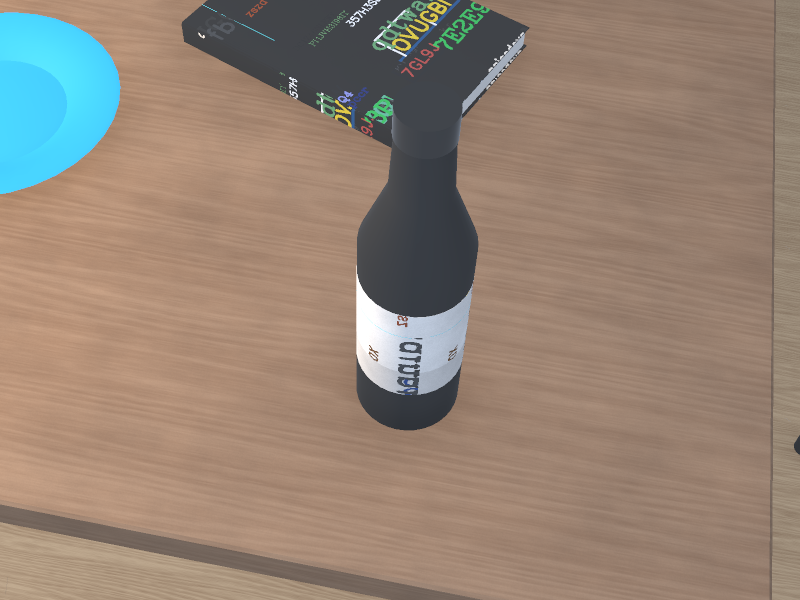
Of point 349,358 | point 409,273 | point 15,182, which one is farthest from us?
point 15,182

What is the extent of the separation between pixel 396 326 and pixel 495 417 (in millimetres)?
121

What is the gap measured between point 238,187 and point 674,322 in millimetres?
295

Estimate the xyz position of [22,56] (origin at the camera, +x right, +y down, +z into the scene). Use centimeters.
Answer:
(-26.8, -17.3, 82.6)

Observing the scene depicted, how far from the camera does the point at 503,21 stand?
84.6 cm

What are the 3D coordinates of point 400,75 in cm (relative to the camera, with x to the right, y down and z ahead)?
(0.0, -15.6, 81.0)

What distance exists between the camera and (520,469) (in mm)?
656

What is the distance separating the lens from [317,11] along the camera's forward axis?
845 mm

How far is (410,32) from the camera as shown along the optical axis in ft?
2.741

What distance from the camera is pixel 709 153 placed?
0.801 meters

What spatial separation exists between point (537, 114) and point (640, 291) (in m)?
0.162

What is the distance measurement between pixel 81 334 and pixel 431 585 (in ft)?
0.851

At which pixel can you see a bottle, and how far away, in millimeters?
[415,268], 549 millimeters

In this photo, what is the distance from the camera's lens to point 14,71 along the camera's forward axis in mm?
819

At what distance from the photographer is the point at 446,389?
2.122 feet

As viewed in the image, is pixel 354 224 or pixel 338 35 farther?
pixel 338 35

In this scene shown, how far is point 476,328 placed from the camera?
711 mm
